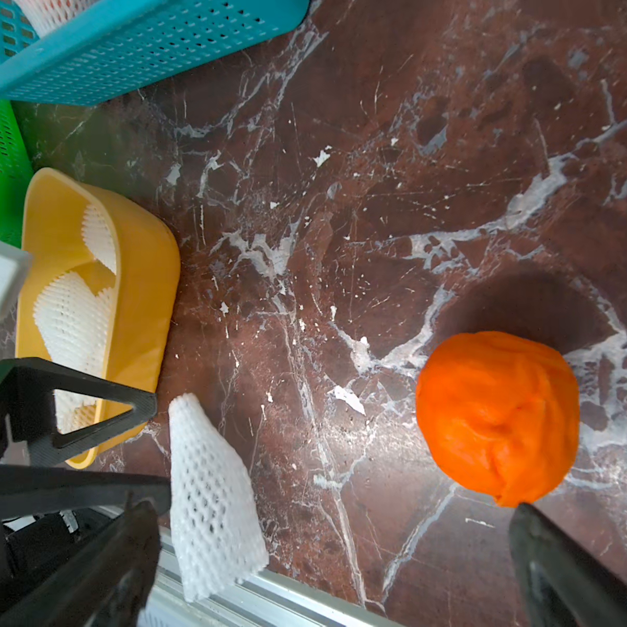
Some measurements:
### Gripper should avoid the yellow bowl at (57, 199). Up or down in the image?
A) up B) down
B)

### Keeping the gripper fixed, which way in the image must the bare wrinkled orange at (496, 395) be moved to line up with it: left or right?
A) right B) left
B)

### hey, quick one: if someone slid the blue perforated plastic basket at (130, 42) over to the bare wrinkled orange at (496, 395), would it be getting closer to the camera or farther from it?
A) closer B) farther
A)

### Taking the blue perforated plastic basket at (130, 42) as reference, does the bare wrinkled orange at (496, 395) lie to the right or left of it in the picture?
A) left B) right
B)

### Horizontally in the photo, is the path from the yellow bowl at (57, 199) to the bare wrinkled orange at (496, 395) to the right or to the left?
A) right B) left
A)

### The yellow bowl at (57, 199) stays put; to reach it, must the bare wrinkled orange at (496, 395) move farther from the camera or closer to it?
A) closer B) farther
B)

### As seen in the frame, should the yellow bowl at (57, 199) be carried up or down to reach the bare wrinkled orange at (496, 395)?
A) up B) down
B)

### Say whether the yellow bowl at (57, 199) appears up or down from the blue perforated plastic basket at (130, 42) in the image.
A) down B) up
A)

